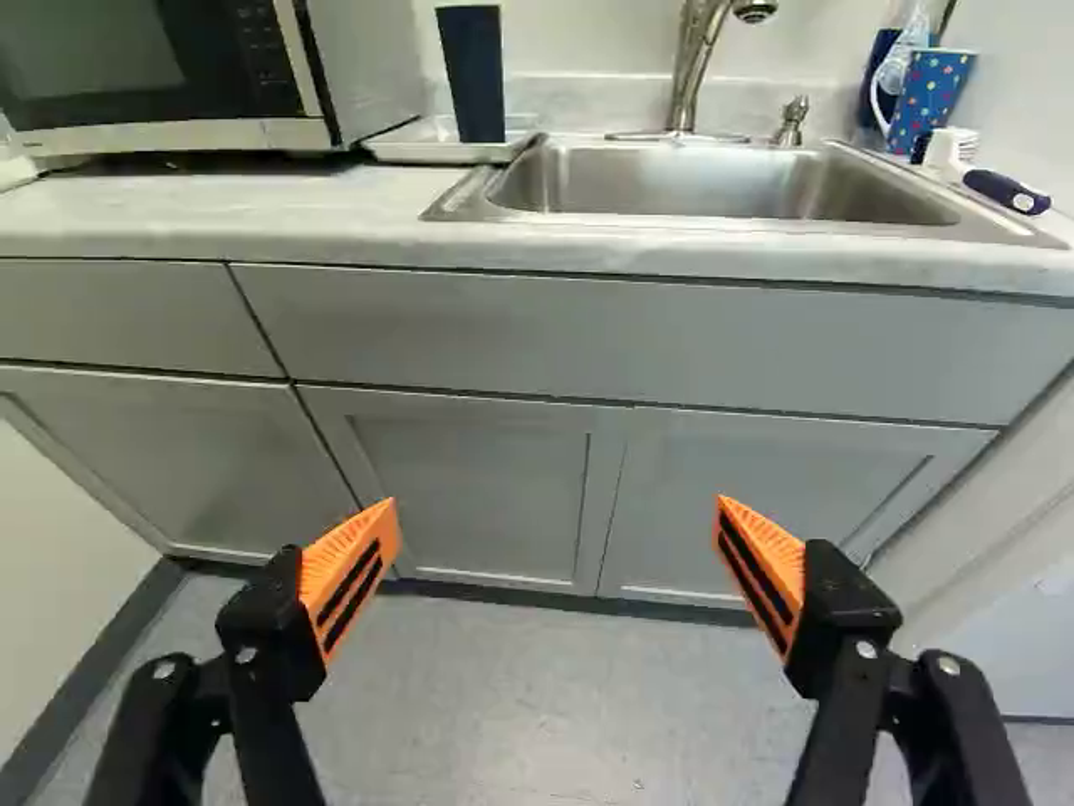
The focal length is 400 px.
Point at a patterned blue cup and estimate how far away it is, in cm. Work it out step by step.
Position in the image: (928, 99)
Edges: (902, 90), (950, 110)
Size in the image = √((950 − 902)² + (110 − 90)²) = 52 px
Physical size ≈ 7.8 cm
Depth = focal length × physical size ÷ size in the image = 400 × 7.8 ÷ 52 = 60.0 cm
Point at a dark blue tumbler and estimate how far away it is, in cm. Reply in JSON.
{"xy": [472, 71], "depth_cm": 54.8}
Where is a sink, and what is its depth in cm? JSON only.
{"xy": [703, 188], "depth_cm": 73.2}
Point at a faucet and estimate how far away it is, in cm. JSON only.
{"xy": [693, 68], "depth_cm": 72.3}
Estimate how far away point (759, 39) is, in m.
0.703
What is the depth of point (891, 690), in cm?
10.0
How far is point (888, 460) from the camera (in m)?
0.531
